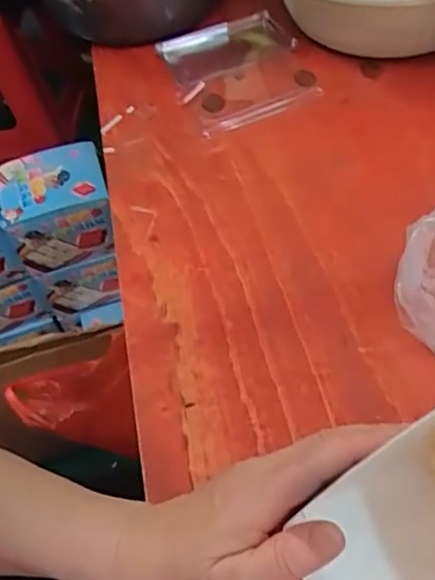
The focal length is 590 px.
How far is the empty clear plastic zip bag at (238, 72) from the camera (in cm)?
62.5
